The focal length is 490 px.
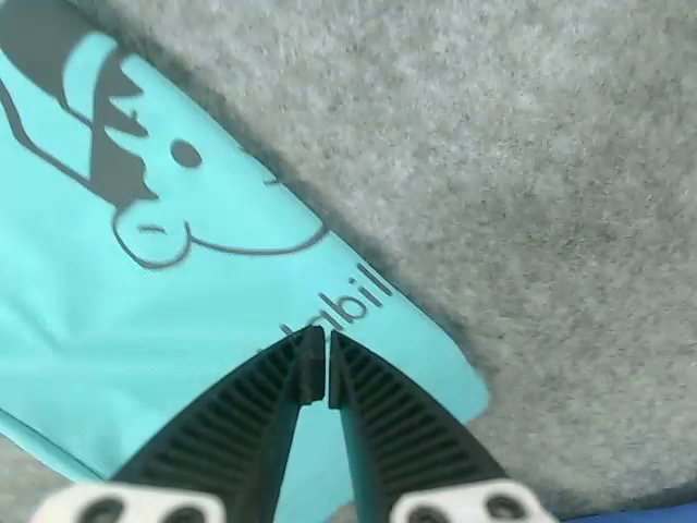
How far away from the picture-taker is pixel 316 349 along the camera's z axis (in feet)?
0.408

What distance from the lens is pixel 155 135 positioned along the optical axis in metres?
0.173

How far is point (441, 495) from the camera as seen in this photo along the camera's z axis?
0.250 feet

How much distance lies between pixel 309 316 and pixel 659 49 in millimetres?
163

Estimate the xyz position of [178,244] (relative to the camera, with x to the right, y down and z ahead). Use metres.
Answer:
(-0.069, -0.007, 0.186)

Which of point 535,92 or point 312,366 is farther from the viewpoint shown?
point 535,92

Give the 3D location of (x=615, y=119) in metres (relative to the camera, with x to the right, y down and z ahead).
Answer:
(0.095, -0.053, 0.183)

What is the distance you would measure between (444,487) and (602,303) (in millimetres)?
157

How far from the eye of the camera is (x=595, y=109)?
0.182 meters

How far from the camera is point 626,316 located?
0.212 meters

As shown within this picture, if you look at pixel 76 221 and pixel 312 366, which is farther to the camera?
pixel 76 221

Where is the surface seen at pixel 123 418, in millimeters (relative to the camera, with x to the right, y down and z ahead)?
(-100, 67, 210)

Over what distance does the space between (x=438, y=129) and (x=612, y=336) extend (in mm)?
120

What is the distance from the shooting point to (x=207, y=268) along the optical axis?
190mm

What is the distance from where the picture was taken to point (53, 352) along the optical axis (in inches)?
7.76

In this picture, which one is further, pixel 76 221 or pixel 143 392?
pixel 143 392

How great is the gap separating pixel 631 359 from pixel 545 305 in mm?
51

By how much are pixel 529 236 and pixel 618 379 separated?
84 millimetres

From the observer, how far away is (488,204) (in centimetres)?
19.1

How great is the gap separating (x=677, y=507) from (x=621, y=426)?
0.052m

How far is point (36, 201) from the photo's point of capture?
177mm

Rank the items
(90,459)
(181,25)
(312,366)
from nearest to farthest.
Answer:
(312,366)
(181,25)
(90,459)

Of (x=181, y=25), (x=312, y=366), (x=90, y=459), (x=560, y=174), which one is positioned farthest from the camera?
(x=90, y=459)
